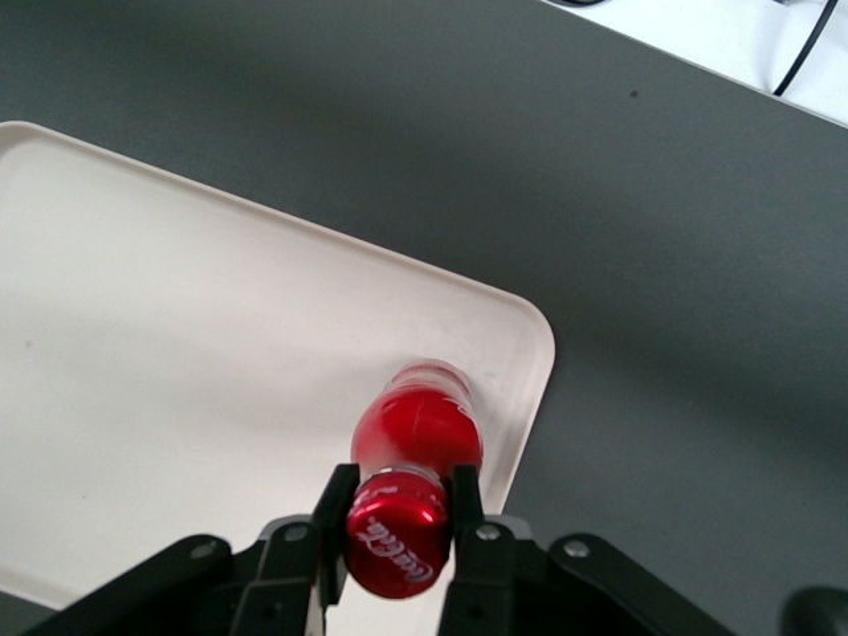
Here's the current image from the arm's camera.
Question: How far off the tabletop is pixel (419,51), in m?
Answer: 0.000 m.

